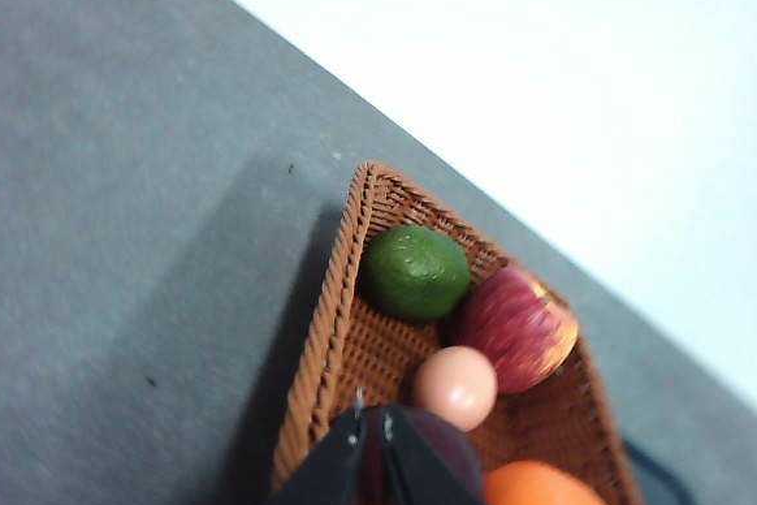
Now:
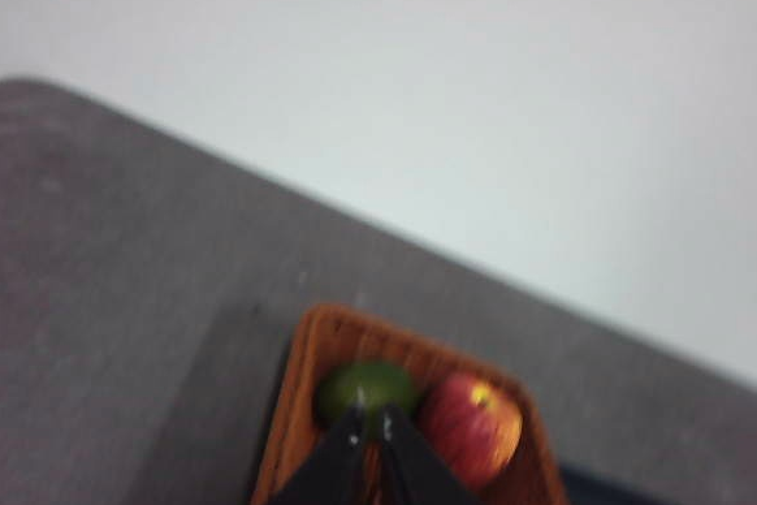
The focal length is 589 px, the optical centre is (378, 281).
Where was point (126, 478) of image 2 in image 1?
[148, 281]
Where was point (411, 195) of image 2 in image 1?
[452, 113]
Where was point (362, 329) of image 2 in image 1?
[417, 198]
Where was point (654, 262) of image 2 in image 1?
[678, 238]
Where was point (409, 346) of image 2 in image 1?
[462, 230]
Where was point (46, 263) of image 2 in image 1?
[70, 47]
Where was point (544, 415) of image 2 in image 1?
hidden
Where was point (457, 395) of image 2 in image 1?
[518, 282]
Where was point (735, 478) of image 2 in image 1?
[724, 459]
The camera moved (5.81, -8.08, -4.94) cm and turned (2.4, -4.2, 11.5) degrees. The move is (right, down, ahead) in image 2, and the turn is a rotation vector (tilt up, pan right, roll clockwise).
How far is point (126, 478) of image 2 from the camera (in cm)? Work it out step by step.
Same point in image 1: (148, 281)
Lens distortion: small
Corrected for the turn = (148, 281) rotated by (-2.4, 4.2, -11.5) degrees = (203, 346)
Parallax in y = 346 - 478 = -132 px
Pixels from centre = 346 - 281 = 65 px
Depth = (focal length × move down - pixels from centre × move ahead) / parallax = (589 × (-8.08) - 65 × (-4.94)) / (-132) = (-4759.12 - (-321.1)) / (-132) = -4438.02 / (-132) = 33.6 cm
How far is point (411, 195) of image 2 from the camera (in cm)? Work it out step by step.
Same point in image 1: (452, 113)
Lens distortion: small
Corrected for the turn = (452, 113) rotated by (-2.4, 4.2, -11.5) degrees = (462, 122)
Parallax in y = 122 - 195 = -73 px
Pixels from centre = 122 - 281 = -159 px
Depth = (focal length × move down - pixels from centre × move ahead) / parallax = (589 × (-8.08) - (-159) × (-4.94)) / (-73) = (-4759.12 - 785.46) / (-73) = -5544.58 / (-73) = 76.0 cm
